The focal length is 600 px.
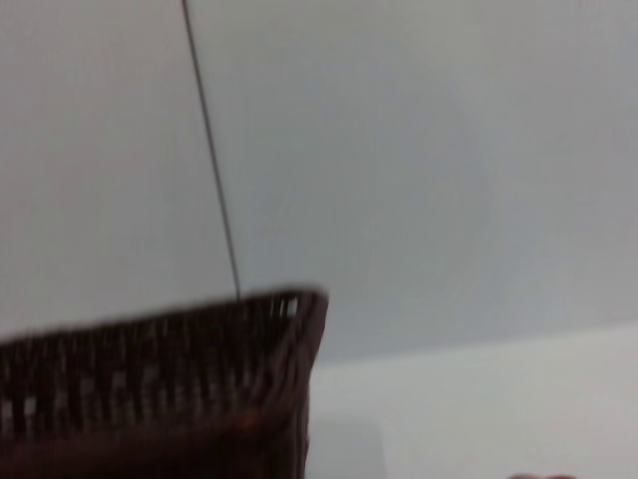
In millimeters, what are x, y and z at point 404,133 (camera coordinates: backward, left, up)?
(-538, -70, 96)

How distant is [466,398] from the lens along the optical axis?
0.471 metres

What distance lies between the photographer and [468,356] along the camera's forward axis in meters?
0.553

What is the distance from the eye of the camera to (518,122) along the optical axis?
527mm

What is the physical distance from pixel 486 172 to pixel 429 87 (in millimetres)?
91

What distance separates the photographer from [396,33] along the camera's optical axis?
20.57 inches

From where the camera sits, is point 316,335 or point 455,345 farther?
point 455,345

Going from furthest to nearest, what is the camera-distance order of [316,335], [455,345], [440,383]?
[455,345]
[440,383]
[316,335]

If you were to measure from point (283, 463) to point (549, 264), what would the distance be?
399mm

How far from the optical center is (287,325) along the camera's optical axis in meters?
0.374

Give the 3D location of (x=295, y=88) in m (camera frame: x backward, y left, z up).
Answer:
(-0.540, 0.027, 0.136)

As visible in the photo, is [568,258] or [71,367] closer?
[71,367]

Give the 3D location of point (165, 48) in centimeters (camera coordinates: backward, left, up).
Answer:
(-54.4, 14.3, 17.2)

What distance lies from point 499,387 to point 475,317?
94 millimetres

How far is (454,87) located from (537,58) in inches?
2.84

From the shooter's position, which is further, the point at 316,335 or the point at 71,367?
the point at 71,367

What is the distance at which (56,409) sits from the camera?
15.33 inches

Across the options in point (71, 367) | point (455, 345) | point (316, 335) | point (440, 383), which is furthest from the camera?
point (455, 345)

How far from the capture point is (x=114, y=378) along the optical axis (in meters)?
0.389

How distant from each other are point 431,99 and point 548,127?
0.104m

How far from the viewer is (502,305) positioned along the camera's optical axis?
0.560 m

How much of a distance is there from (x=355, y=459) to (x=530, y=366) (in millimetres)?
187

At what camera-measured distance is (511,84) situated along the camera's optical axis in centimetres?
52.1
